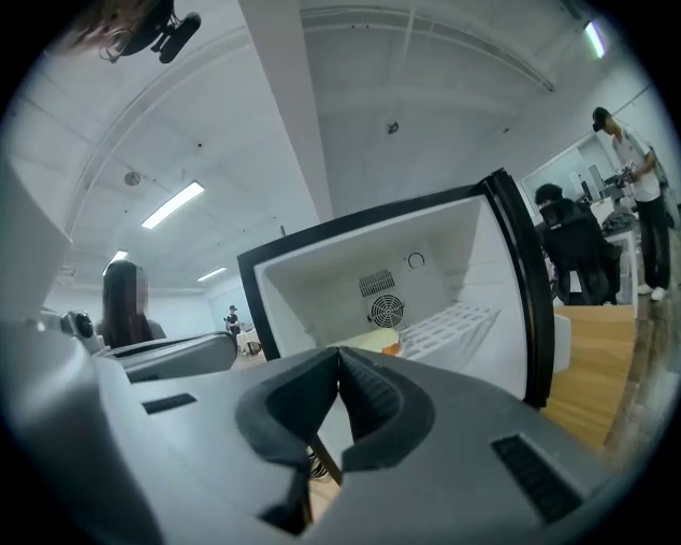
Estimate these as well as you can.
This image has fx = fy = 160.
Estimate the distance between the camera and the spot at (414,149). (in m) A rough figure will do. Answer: Approximately 2.6 m.
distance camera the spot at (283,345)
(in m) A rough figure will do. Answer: Approximately 0.2 m.
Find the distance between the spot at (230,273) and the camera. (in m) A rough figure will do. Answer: Approximately 4.6 m.
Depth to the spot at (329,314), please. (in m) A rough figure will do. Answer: Approximately 0.4 m.
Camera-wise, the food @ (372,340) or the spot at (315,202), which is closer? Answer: The food @ (372,340).
